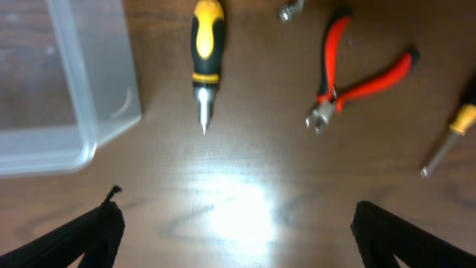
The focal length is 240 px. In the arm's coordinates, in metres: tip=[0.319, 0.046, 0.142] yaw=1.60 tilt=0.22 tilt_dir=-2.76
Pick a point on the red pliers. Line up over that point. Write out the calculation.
Red pliers: pixel (331, 103)
Going straight down, the gripper lands at: (248, 133)
Offset right in the picture ≈ 0.078 m
Offset up in the picture ≈ 0.032 m
Picture right, in the arm's axes = (cos(yaw), sin(yaw)) = (cos(1.60), sin(1.60)) = (-0.029, 1.000)
Picture up, in the arm's axes = (-sin(yaw), cos(yaw)) = (-1.000, -0.029)
Move = offset right * picture right + offset up * picture up = 0.078 * (-0.029, 1.000) + 0.032 * (-1.000, -0.029) = (-0.034, 0.077) m
Goal = tip + move = (0.319, 0.046) + (-0.034, 0.077) = (0.285, 0.123) m
Distance to move = sqrt((-0.034)^2 + 0.077^2) = 0.084 m
Lined up before the move (within 0.02 m)? 0.084 >= 0.02, so no
